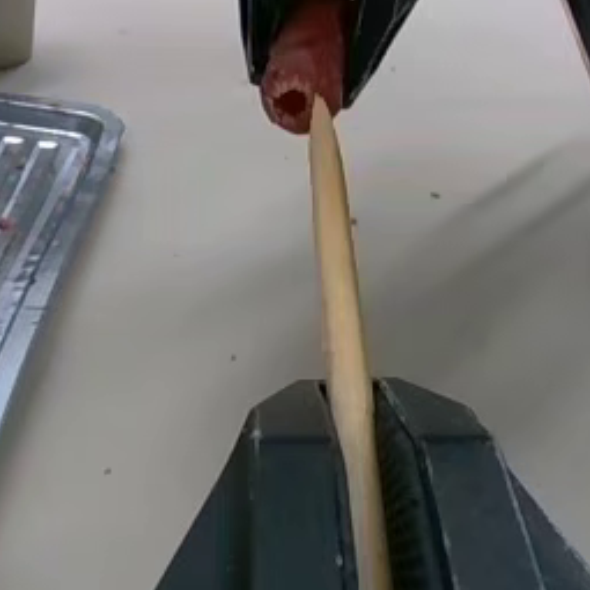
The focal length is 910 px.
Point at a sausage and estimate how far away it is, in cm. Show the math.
Position in the image: (301, 49)
Endpoints: (276, 34), (345, 53)
Apparent size = sqrt((345 - 276)^2 + (53 - 34)^2) = 72 px
True size: about 1.3 cm
Distance from the camera = focal length * true size / apparent size = 910 * 1.3 / 72 = 16.4 cm
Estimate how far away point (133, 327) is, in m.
0.27
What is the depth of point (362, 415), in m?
0.09
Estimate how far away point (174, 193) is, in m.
0.33
